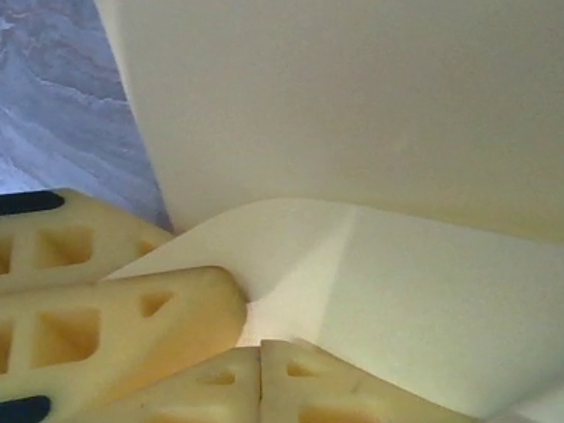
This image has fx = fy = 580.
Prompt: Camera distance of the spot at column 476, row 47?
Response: From the viewpoint of this photo, the spot at column 476, row 47 is 0.060 metres away.

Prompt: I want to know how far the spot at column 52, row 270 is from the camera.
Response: The distance from the camera to the spot at column 52, row 270 is 0.100 metres.

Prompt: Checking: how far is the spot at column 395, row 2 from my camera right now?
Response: The spot at column 395, row 2 lies at roughly 0.064 metres from the camera.

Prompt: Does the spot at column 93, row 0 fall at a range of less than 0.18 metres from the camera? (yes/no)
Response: Yes

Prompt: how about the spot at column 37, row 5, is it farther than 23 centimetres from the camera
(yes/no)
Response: No

